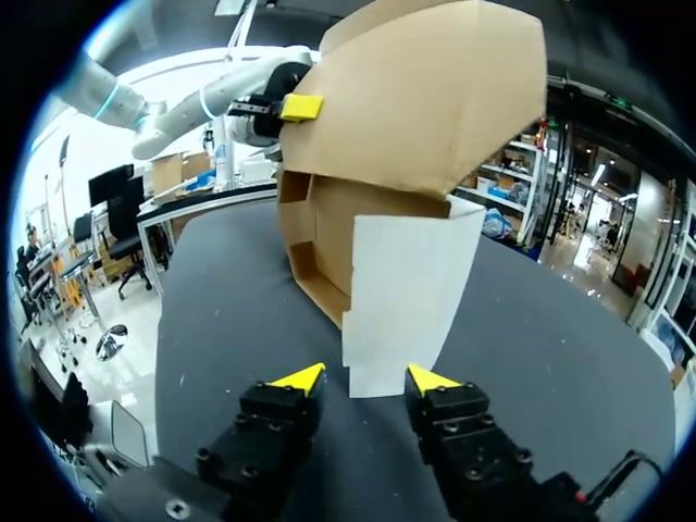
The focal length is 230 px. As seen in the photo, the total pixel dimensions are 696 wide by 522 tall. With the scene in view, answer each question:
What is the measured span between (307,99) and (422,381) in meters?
0.22

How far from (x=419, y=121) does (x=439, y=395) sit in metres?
0.12

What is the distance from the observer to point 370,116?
111 millimetres

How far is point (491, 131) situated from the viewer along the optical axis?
0.206 feet

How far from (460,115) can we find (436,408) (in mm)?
116

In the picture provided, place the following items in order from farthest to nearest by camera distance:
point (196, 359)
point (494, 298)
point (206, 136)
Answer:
point (206, 136) → point (494, 298) → point (196, 359)

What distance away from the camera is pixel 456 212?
93mm

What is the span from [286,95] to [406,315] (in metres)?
0.22

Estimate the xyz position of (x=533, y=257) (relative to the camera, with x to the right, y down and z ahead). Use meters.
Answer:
(2.025, -0.257, 2.160)

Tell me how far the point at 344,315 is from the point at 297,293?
172 mm

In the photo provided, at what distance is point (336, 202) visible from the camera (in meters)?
0.21

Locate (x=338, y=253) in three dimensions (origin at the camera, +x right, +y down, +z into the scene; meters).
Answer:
(-0.026, -0.027, 0.244)

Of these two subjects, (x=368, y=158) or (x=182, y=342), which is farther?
(x=182, y=342)

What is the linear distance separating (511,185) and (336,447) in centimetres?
281.2

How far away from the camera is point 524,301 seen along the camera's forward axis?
28.4 centimetres

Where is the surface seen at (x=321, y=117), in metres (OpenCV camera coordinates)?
(-0.034, -0.131, 0.150)

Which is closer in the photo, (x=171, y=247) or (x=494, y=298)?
(x=494, y=298)

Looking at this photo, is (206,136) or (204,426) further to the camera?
(206,136)

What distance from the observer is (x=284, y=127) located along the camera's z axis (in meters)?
0.20

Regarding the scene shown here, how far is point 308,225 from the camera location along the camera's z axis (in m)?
0.27

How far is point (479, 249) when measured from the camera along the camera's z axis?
1.485 feet

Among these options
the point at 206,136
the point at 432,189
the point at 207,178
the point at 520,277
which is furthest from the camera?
the point at 206,136

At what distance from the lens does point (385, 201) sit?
0.530ft
